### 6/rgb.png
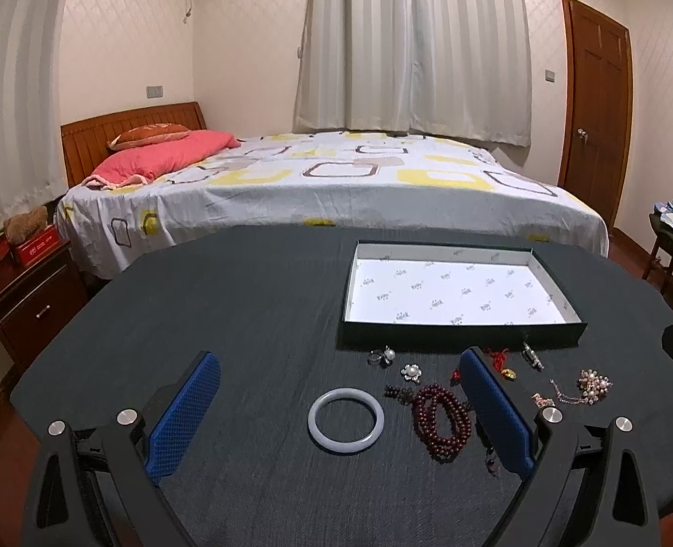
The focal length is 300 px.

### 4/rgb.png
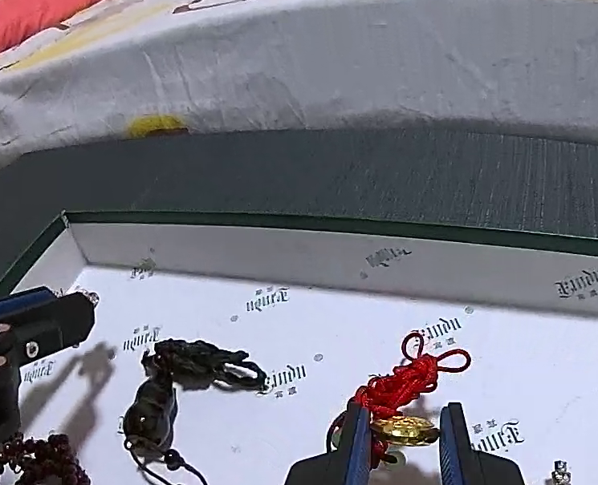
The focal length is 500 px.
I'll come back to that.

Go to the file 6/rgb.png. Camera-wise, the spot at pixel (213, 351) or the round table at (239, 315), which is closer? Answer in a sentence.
The spot at pixel (213, 351) is nearer the lens.
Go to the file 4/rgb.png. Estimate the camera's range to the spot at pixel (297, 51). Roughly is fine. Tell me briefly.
About 39 cm from the camera.
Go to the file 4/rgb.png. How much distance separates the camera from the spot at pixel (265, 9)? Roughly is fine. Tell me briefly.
Approximately 40 cm.
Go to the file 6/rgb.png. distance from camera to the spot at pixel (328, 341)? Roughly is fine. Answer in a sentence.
It's roughly 35 cm from the lens.
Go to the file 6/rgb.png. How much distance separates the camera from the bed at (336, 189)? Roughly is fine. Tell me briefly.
Looks like 71 cm.
